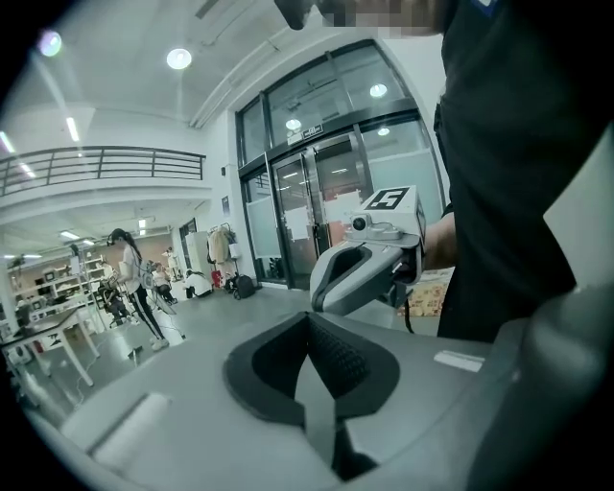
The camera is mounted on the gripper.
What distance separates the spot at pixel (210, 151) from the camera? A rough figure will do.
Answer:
The spot at pixel (210, 151) sits about 308cm away.
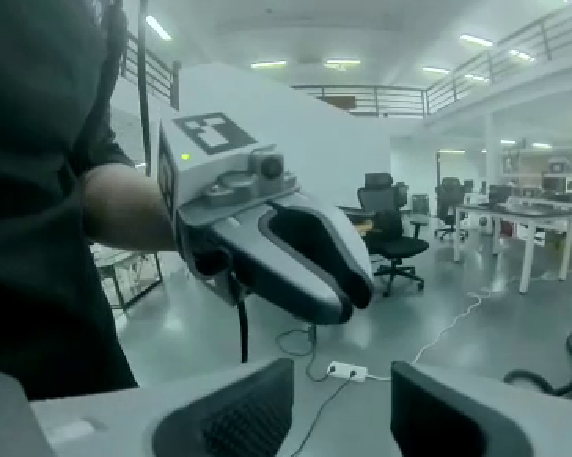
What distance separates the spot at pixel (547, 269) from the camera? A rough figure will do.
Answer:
The spot at pixel (547, 269) sits about 180cm away.
